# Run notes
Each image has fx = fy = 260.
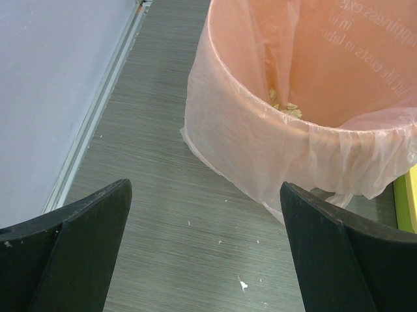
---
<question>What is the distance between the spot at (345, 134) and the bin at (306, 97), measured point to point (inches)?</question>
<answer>9.0 inches</answer>
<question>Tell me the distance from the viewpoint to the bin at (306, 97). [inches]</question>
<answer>15.4 inches</answer>
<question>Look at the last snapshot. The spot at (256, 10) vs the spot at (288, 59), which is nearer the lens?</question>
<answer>the spot at (256, 10)</answer>
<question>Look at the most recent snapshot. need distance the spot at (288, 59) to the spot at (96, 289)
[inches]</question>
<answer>14.3 inches</answer>
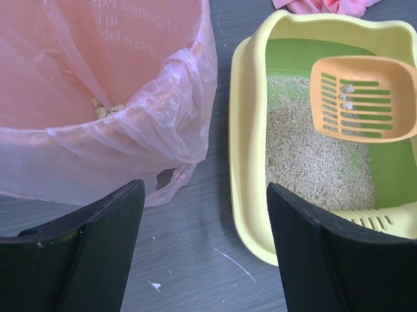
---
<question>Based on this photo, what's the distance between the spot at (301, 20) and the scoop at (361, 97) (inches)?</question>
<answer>5.7 inches</answer>
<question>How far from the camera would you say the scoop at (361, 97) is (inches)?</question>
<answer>11.3 inches</answer>
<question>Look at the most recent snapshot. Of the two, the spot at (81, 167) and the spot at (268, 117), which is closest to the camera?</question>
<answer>the spot at (81, 167)</answer>
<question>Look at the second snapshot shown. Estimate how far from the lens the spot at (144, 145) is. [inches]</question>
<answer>7.5 inches</answer>
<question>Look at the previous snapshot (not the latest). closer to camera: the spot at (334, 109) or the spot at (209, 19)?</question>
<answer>the spot at (209, 19)</answer>
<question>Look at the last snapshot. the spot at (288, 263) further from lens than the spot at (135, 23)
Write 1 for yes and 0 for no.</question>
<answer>0</answer>
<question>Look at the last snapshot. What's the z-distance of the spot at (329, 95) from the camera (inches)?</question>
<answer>11.3 inches</answer>
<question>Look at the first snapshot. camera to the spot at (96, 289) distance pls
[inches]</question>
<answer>4.1 inches</answer>
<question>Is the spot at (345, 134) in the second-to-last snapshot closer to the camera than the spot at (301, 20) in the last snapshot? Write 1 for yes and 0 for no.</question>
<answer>1</answer>
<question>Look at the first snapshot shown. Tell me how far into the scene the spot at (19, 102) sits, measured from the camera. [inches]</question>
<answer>15.2 inches</answer>
